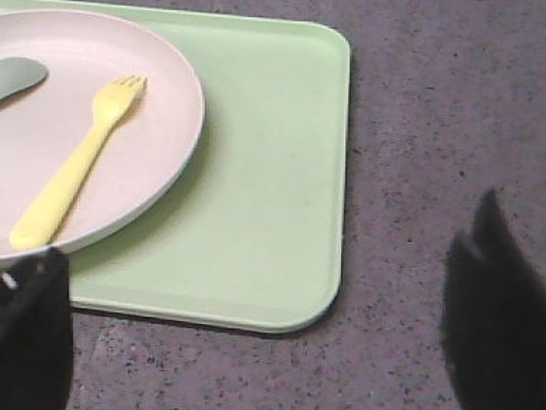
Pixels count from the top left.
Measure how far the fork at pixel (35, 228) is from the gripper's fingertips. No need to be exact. 29 cm
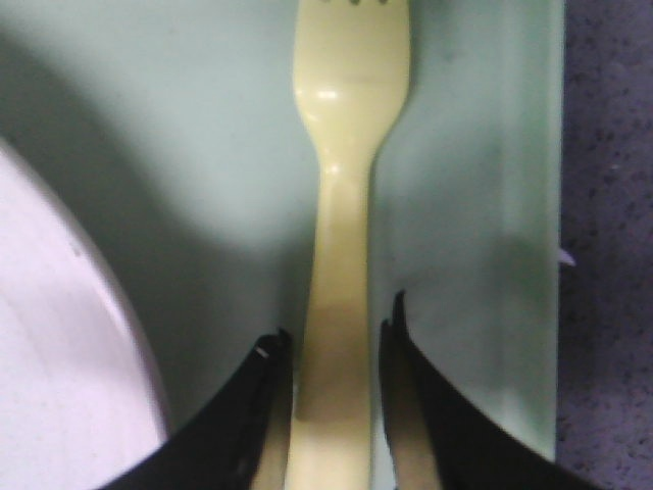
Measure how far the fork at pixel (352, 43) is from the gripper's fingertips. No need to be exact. 7 cm
